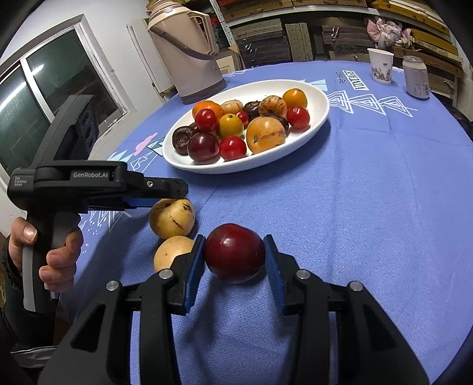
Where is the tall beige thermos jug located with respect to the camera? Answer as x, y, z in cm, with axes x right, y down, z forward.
(-11.9, -37.9, 37.7)
